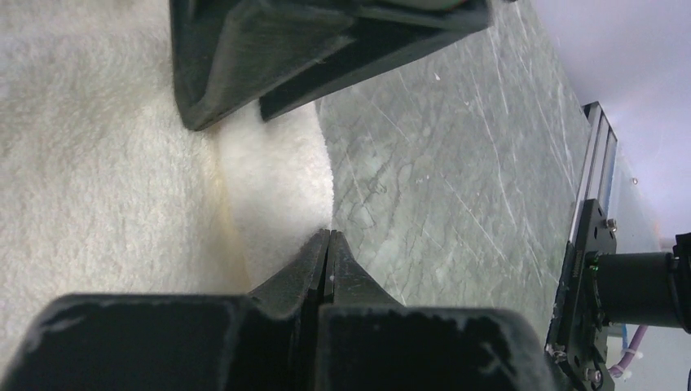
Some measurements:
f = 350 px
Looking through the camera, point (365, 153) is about 19.1cm away.
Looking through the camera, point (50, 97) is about 9.4cm away.
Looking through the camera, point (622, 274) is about 30.3cm away.
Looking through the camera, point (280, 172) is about 12.7cm away.
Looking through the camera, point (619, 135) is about 50.9cm away.
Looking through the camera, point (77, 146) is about 10.0cm away.
